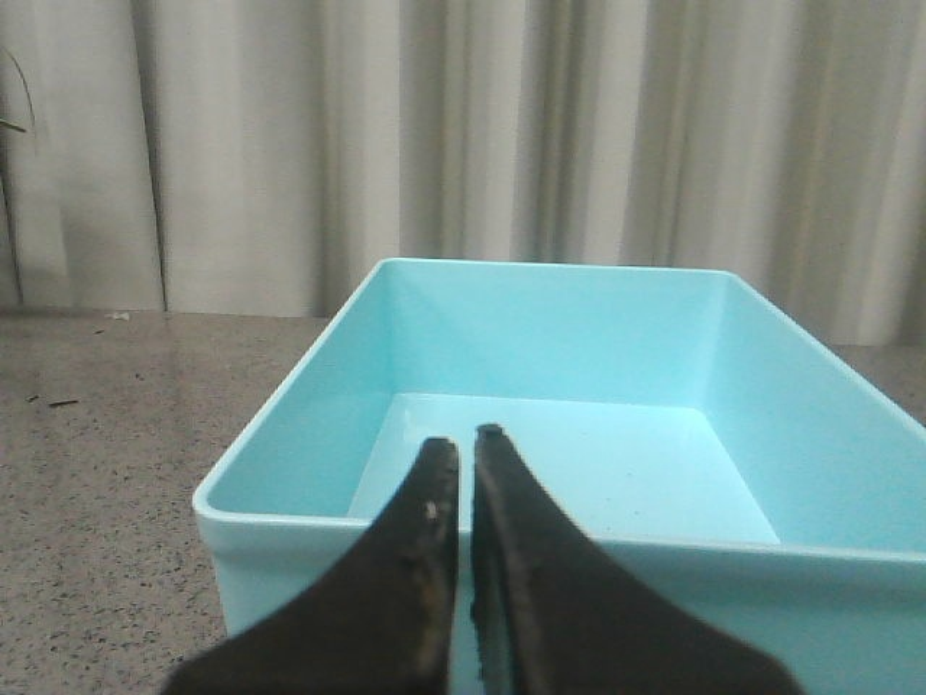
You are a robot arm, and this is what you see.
For the box at pixel (580,391), what's the left/right correction for the gripper? In mm, please. Roughly is fine. Answer in a sentence. -> The left-right offset of the box at pixel (580,391) with respect to the end effector is 86 mm to the right.
Give the depth of the box at pixel (580,391) relative to the camera. In mm, please. Roughly is fine. Answer in a sentence. -> By my estimate, the box at pixel (580,391) is 492 mm from the camera.
